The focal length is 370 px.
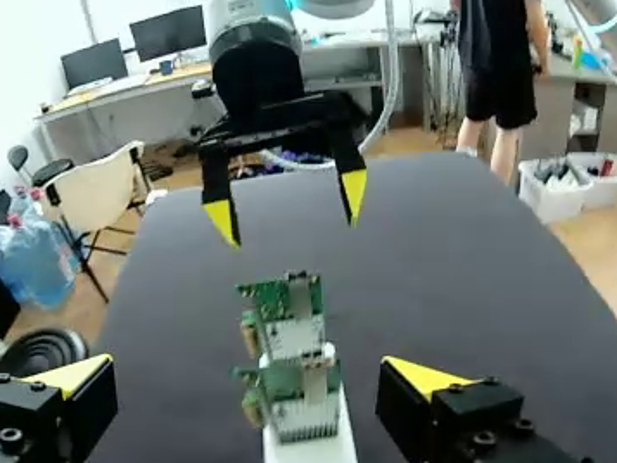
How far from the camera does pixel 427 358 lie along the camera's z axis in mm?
360

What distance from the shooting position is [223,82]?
257mm

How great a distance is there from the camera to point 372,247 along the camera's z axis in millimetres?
515

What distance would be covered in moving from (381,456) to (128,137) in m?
3.164

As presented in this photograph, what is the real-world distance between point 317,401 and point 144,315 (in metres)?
0.305

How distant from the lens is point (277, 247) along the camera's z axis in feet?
1.746

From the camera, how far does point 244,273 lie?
49.2 centimetres

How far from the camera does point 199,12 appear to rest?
2.228 metres

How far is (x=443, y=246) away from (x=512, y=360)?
203 mm

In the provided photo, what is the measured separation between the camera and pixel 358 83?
8.270 ft

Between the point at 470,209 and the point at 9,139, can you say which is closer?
the point at 470,209

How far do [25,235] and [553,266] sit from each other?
1.886 meters

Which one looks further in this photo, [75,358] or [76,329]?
[76,329]

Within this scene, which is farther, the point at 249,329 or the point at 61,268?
the point at 61,268

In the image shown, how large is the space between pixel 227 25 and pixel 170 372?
0.359 metres

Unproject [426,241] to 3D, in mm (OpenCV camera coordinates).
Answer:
(173, 14, 514)

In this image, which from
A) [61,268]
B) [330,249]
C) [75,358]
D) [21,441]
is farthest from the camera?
[61,268]

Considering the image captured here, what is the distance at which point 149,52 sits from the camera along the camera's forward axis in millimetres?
2336

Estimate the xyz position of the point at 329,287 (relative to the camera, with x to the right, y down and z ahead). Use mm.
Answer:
(27, 71, 461)

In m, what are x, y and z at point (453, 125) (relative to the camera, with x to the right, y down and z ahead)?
(1.135, -0.794, 2.553)

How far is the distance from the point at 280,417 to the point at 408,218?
0.400 metres

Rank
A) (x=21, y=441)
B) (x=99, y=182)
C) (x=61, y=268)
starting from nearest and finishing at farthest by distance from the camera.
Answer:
(x=21, y=441)
(x=99, y=182)
(x=61, y=268)

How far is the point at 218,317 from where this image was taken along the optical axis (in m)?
0.431
